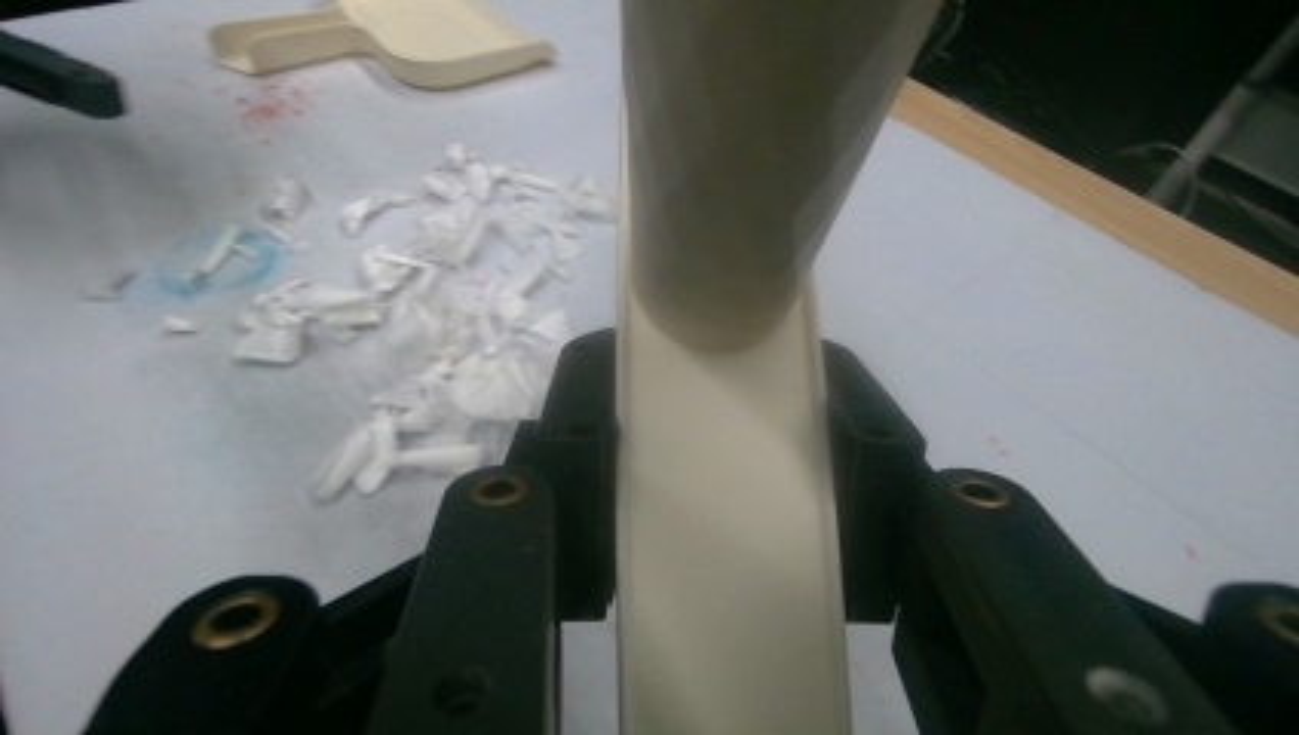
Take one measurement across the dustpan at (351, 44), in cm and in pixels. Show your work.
Actual span ≈ 20.3 cm
Endpoints: (212, 44), (549, 44)
Apparent span = 549 - 212 = 337 px
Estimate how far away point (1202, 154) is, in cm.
131.3
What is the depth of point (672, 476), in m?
0.085
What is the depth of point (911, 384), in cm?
28.6
